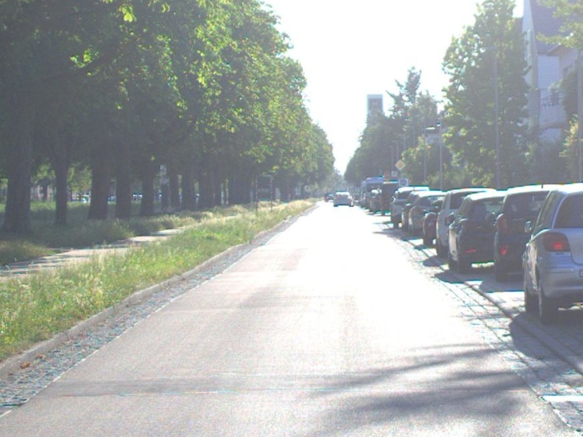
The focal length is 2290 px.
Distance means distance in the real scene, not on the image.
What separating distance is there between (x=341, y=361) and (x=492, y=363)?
134 cm

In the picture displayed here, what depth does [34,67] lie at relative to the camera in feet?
178

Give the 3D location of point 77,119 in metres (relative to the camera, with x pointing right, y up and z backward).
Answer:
(-5.92, 2.73, -63.83)

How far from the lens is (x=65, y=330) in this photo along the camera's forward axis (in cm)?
2360

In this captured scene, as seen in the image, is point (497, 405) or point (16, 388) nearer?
point (497, 405)

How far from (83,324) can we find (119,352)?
2960 mm

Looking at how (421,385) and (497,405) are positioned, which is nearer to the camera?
(497,405)

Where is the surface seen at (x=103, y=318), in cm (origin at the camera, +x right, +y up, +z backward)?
(-216, -114, -2656)

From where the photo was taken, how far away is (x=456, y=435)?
14.1 meters

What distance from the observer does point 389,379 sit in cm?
1850

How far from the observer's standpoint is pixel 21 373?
19.5 metres

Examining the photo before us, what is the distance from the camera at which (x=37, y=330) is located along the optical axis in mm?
22329

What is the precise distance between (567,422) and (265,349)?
23.0ft

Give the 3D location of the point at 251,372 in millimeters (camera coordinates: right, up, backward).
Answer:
(-338, -1287, -19294)

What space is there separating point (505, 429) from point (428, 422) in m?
0.64

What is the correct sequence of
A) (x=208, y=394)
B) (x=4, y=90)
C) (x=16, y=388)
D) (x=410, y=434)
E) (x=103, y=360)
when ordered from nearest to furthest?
(x=410, y=434) < (x=208, y=394) < (x=16, y=388) < (x=103, y=360) < (x=4, y=90)

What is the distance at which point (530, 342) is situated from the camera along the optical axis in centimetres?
2325

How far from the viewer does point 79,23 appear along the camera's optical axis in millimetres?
55364

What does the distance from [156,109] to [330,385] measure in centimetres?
5586

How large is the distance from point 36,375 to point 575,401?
17.9 feet

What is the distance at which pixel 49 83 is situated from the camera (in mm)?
61844

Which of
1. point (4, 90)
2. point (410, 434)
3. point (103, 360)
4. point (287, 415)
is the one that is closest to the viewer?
point (410, 434)

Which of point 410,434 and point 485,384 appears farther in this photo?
point 485,384
